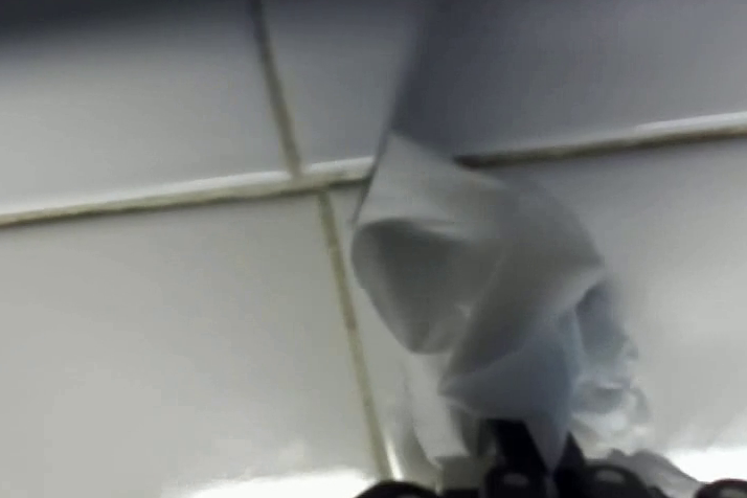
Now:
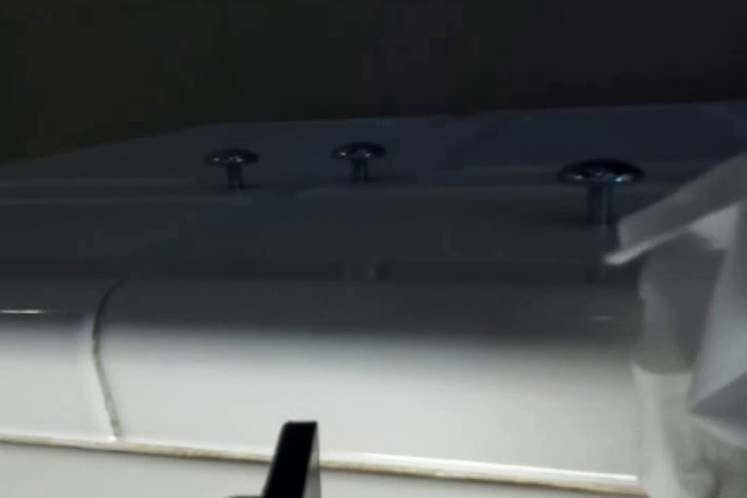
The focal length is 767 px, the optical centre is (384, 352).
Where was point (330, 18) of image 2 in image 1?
out of view
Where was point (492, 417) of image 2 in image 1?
[10, 139]
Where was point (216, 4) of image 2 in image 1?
out of view
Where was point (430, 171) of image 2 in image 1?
out of view
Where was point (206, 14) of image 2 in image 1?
out of view
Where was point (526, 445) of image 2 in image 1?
[58, 165]
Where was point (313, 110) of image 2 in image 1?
out of view
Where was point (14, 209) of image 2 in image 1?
out of view
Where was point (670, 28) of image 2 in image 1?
out of view
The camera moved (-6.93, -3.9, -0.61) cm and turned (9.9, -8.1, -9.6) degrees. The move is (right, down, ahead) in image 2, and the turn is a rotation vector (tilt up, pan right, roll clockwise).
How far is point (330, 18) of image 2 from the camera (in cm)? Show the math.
In image 1: out of view, so can't triangulate
Depth by eye ≈ 104.3 cm
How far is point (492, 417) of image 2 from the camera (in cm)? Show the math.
In image 1: (10, 139)
Lens distortion: small
With the camera's turn undone = (10, 139) rotated by (-9.9, 8.1, 9.6) degrees = (173, 238)
Shift in x = 173 - 492 = -319 px
Pixels from centre = 173 - 384 = -211 px
Depth = (focal length · move right - pixels from centre · move ahead) / shift = (767 · (-6.93) - (-211) · (-0.61)) / (-319) = (-5315.31 - 128.71) / (-319) = -5444.02 / (-319) = 17.1 cm
